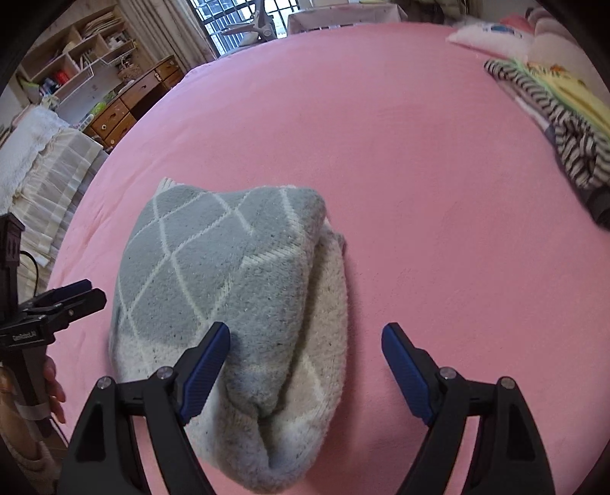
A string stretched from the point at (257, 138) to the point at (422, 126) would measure 245 millimeters.
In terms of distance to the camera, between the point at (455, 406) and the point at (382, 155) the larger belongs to the point at (382, 155).
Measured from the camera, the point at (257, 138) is 317 millimeters away.
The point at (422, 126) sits 253 millimeters from the camera.
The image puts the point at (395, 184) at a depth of 223 millimeters.
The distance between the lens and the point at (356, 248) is 203 millimeters.
